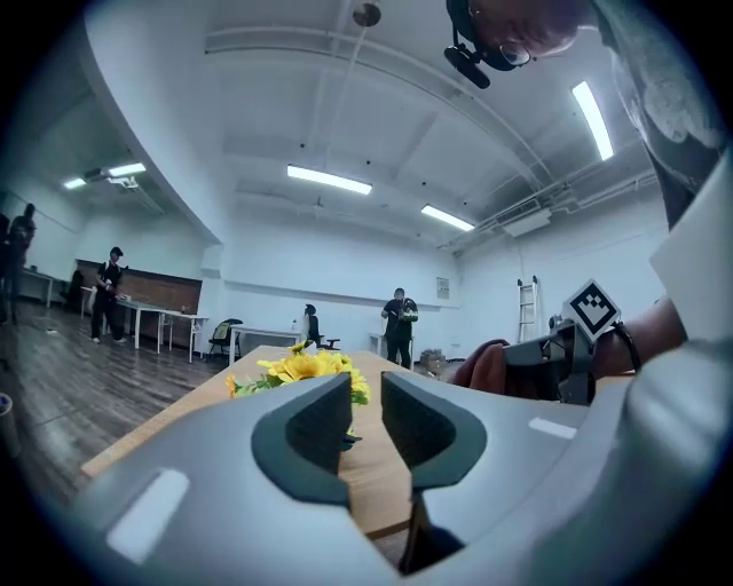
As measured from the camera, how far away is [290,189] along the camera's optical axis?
9.494 feet

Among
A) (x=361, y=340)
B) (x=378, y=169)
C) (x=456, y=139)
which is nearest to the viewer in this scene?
(x=456, y=139)

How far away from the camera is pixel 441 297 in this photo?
14.147 ft

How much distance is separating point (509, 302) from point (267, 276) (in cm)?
505.8

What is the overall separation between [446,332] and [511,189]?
3615 millimetres

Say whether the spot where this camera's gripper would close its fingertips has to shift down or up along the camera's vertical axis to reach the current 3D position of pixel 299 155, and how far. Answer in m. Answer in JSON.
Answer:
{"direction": "up", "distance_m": 2.134}

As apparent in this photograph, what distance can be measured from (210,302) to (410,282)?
4.230 meters

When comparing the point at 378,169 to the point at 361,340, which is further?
the point at 361,340

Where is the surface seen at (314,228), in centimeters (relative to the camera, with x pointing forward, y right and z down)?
(343.1, -108.9, -127.3)

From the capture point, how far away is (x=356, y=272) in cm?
363.2

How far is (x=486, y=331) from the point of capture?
140.48 inches

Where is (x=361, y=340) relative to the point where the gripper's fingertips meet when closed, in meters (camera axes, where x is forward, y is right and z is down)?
(3.450, -0.113, 1.044)

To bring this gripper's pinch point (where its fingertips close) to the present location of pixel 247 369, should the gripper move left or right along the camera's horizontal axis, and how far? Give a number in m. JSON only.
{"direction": "left", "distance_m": 0.470}

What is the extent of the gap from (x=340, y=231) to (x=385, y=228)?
104.5 cm

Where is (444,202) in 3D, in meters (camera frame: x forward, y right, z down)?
(3.066, 1.572, -1.741)

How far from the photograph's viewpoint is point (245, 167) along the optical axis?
2.255 meters

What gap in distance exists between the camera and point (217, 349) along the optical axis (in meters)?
2.506

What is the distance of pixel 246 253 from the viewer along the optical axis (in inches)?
114.93

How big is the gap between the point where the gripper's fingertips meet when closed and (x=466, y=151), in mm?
3264

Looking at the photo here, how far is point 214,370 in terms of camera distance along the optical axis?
195.0 cm

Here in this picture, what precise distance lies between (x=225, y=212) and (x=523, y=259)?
5984 millimetres

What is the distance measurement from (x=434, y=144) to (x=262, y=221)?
3.384 meters

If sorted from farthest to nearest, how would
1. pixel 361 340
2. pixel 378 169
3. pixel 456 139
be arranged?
pixel 361 340
pixel 378 169
pixel 456 139

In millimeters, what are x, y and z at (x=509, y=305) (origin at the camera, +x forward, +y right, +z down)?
(3154, 3138, 358)

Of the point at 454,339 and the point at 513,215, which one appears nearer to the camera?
the point at 513,215

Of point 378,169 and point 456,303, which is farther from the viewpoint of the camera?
point 456,303

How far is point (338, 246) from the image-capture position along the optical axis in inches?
140.34
